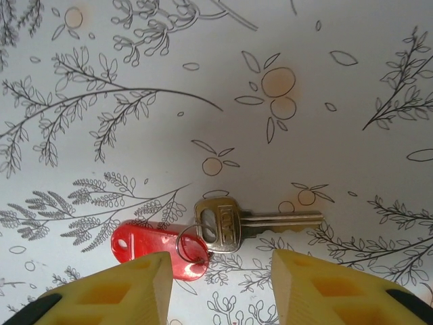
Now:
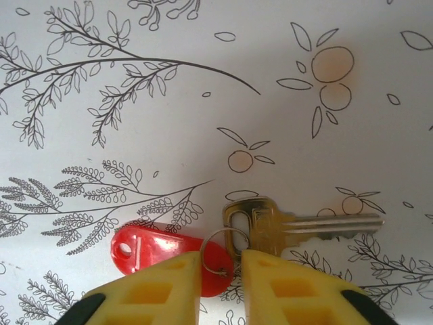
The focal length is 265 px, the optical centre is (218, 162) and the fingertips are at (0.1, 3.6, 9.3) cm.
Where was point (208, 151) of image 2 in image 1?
[186, 159]
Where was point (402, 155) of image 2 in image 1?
[343, 152]
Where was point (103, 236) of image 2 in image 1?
[108, 235]
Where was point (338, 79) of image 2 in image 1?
[284, 94]
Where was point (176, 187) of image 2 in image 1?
[163, 190]
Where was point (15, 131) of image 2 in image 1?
[35, 153]
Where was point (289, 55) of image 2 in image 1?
[243, 77]
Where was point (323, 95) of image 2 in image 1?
[273, 108]
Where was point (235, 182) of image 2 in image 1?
[209, 184]
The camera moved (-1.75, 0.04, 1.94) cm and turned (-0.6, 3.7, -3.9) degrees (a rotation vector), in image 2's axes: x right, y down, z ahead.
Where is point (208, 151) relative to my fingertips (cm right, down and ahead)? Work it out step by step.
Match in image 1: (186, 159)
Lens distortion: small
Without the rotation = (186, 159) rotated by (0.6, -3.7, 3.9) degrees = (169, 153)
Parallax in x = 169 − 208 = -39 px
Pixels from centre = 169 − 218 = -49 px
Depth = (focal length × move right − pixels from centre × move ahead) / parallax = (265 × (-1.75) − (-49) × 1.94) / (-39) = (-463.75 − (-95.06)) / (-39) = -368.69 / (-39) = 9.5 cm
Right of the camera = (x − centre x) × depth / focal length = (208 − 218) × 9.5 / 265 = -0.4 cm
Down from the camera = (y − centre y) × depth / focal length = (151 − 162) × 9.5 / 265 = -0.4 cm
Offset = (right, down, depth) − fingertips = (-0.4, -0.4, 9.5) − (0.1, 3.6, 9.3) = (-0.5, -4.0, 0.2) cm
Between the fingers? no
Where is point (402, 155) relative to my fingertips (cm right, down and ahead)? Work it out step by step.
Match in image 1: (343, 152)
Lens distortion: small
Without the rotation = (343, 152) rotated by (0.6, -3.7, 3.9) degrees = (323, 157)
Parallax in x = 323 − 402 = -79 px
Pixels from centre = 323 − 218 = 105 px
Depth = (focal length × move right − pixels from centre × move ahead) / parallax = (265 × (-1.75) − 105 × 1.94) / (-79) = (-463.75 − 203.7) / (-79) = -667.45 / (-79) = 8.4 cm
Right of the camera = (x − centre x) × depth / focal length = (402 − 218) × 8.4 / 265 = 5.8 cm
Down from the camera = (y − centre y) × depth / focal length = (155 − 162) × 8.4 / 265 = -0.2 cm
Offset = (right, down, depth) − fingertips = (5.8, -0.2, 8.4) − (0.1, 3.6, 9.3) = (5.7, -3.8, -0.9) cm
Between the fingers? no
